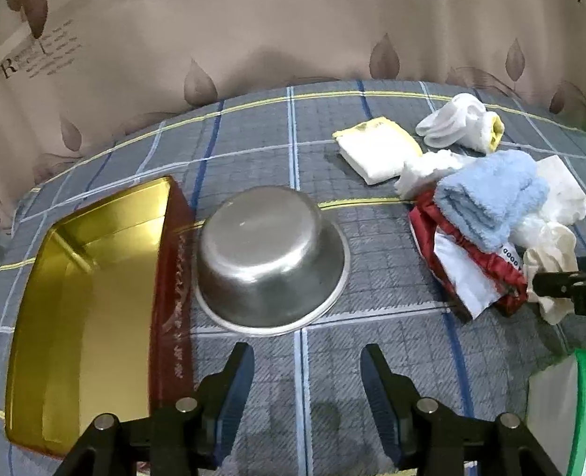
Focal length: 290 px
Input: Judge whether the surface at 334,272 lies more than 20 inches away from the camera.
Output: no
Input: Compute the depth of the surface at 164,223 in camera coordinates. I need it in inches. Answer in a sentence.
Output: It's about 8.0 inches away.
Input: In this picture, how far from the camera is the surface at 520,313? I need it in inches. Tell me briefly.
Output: Approximately 6.4 inches.
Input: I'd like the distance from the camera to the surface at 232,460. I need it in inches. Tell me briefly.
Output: About 5.3 inches from the camera.
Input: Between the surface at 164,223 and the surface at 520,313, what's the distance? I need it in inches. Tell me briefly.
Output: Looks like 11.0 inches.
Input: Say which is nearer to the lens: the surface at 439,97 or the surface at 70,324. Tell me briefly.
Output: Looks like the surface at 70,324.
